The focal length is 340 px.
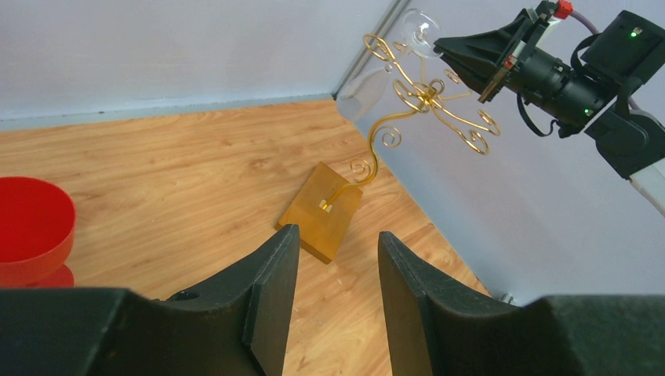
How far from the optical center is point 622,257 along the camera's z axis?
685 mm

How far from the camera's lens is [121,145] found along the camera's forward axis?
54.7 centimetres

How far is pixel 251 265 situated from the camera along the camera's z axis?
96mm

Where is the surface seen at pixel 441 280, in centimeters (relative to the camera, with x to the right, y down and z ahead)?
(2.7, 2.3, 8.7)

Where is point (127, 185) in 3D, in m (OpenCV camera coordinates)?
(-0.323, -0.010, 0.514)

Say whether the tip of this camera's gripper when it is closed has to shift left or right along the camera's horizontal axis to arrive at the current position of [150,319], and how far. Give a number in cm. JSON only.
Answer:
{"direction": "left", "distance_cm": 2.1}

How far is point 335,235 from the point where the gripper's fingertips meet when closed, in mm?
503

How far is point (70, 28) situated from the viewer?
44.8cm

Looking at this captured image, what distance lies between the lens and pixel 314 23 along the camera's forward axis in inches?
28.75

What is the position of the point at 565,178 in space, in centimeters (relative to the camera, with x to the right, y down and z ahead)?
(48.4, -2.8, 71.3)

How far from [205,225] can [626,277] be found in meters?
0.830

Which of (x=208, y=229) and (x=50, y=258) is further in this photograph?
(x=208, y=229)

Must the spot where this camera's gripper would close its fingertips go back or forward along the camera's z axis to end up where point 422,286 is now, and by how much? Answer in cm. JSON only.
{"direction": "back", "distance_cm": 6.7}

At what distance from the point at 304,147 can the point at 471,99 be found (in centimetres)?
40.9

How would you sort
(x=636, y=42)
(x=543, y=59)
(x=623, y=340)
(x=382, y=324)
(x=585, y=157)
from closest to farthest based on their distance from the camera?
1. (x=623, y=340)
2. (x=636, y=42)
3. (x=543, y=59)
4. (x=382, y=324)
5. (x=585, y=157)

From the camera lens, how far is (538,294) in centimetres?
81.4

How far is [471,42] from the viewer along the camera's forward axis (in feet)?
1.376

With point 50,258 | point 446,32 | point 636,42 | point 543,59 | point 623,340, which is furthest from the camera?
point 446,32

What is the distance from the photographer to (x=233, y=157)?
654 millimetres

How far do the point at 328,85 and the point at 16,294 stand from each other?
0.992 metres

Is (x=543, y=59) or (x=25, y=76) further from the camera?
(x=25, y=76)

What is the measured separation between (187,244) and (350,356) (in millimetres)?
312

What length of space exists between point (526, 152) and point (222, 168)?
646 millimetres

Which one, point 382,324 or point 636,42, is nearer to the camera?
point 636,42

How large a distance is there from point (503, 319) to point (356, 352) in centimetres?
56.4

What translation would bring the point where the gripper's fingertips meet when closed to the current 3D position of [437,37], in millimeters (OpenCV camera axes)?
(124, -211, 272)

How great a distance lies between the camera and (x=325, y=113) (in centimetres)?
91.1
